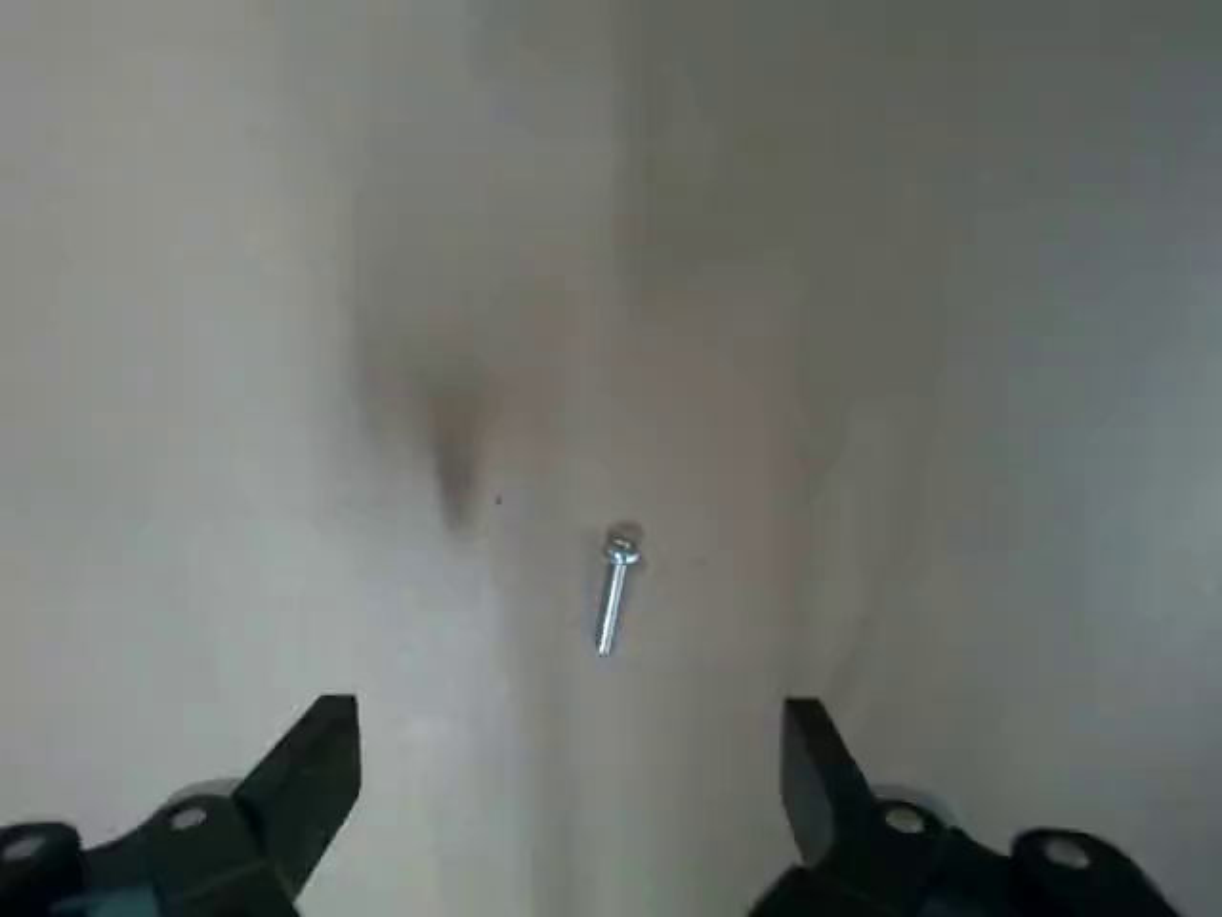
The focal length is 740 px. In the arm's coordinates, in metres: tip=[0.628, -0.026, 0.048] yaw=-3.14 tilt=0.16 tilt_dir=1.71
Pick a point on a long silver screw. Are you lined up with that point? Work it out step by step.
Long silver screw: pixel (621, 549)
Spot straight below the gripper: (582, 607)
Gap right in the picture: about 0.011 m
Gap up in the picture: about 0.017 m
Picture right, in the arm's axes = (cos(yaw), sin(yaw)) = (cos(-3.14), sin(-3.14)) = (-1.000, -0.002)
Picture up, in the arm's axes = (-sin(yaw), cos(yaw)) = (0.002, -1.000)
Move = gap right * picture right + gap up * picture up = 0.011 * (-1.000, -0.002) + 0.017 * (0.002, -1.000) = (-0.011, -0.017) m
Goal = tip + move = (0.628, -0.026) + (-0.011, -0.017) = (0.617, -0.043) m
Length of the move = sqrt((-0.011)^2 + (-0.017)^2) = 0.02025 m
Lined up (within 0.02 m)? 0.02025 >= 0.02, so no
